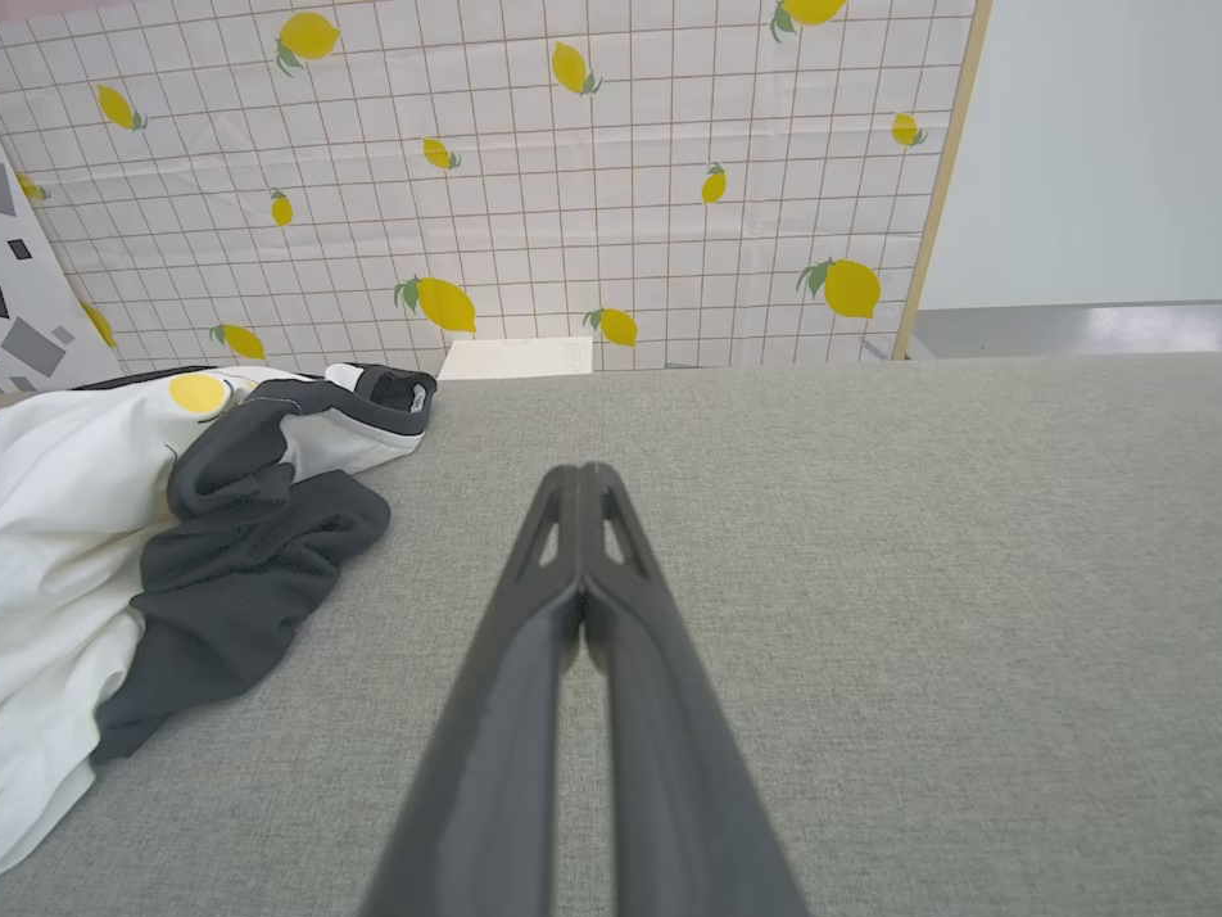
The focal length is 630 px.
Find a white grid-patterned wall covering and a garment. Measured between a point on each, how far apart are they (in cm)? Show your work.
White grid-patterned wall covering: pixel (566, 226), depth ≈ 84.4 cm
Garment: pixel (241, 567), depth ≈ 26.0 cm
Difference across the image ≈ 36.7 cm
Depth difference = 84.4 - 26.0 = 58.4 cm
Distance = sqrt(difference across the image^2 + depth difference^2) = sqrt(36.7^2 + 58.4^2) = 69.0 cm
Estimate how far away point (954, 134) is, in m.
0.744
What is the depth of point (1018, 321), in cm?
105.3
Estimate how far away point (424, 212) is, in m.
0.844
